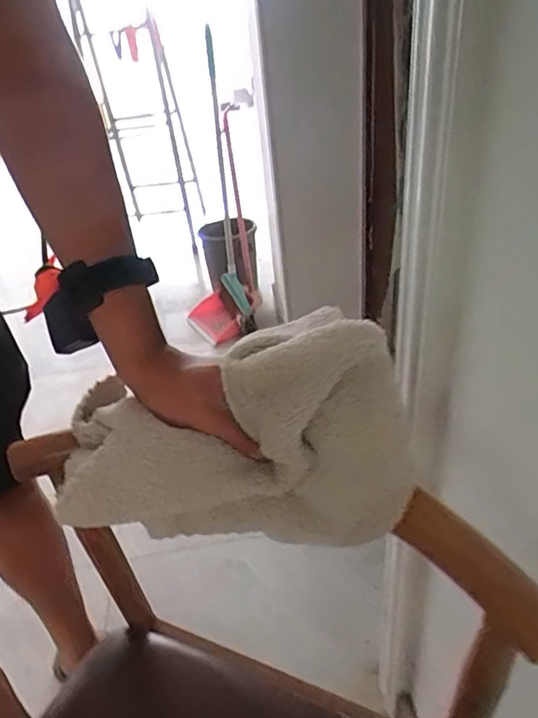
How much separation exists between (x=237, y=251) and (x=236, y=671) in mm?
1467

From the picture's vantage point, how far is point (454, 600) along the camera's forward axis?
551 millimetres

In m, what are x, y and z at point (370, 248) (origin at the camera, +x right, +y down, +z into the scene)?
(0.265, -0.290, 1.328)

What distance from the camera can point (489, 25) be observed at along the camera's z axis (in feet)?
0.954

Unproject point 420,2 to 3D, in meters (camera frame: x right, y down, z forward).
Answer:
(0.095, -0.222, 0.316)

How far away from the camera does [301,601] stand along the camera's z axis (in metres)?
1.022

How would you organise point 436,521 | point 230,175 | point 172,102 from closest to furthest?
point 436,521 → point 230,175 → point 172,102

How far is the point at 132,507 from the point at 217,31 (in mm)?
1601

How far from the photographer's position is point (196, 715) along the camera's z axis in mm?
512

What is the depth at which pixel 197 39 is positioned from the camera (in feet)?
5.438

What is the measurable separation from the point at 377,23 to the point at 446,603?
43.08 inches

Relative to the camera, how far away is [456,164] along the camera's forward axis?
33.9cm

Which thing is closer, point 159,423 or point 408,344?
point 159,423

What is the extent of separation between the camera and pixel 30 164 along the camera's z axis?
0.373 m

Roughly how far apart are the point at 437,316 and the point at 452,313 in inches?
0.59

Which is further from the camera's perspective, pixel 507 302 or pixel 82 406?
pixel 82 406

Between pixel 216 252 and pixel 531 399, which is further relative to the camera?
pixel 216 252

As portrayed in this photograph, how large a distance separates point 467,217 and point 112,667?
0.551 m

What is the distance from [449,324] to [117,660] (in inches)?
18.99

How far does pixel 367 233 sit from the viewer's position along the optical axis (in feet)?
4.364

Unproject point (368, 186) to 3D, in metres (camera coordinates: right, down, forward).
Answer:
(0.252, -0.438, 1.281)

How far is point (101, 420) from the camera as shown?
0.379 m

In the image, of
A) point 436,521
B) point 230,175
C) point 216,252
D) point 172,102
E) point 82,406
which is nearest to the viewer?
point 436,521
